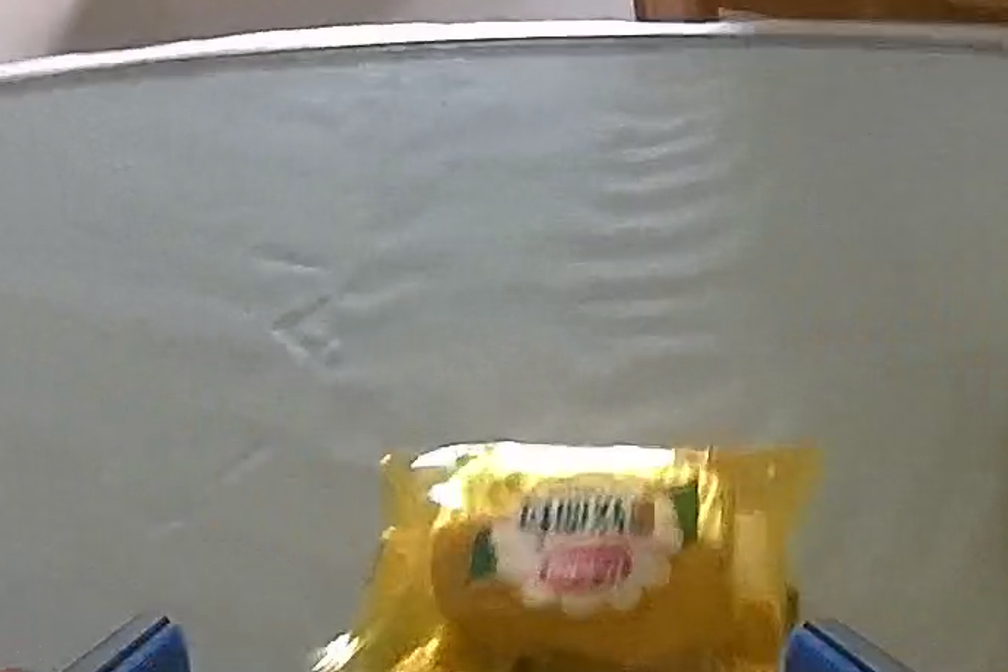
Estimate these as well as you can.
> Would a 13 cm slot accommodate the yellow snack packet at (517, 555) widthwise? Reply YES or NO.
YES
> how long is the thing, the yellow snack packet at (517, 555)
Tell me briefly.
The estimated length of the yellow snack packet at (517, 555) is 10 cm.
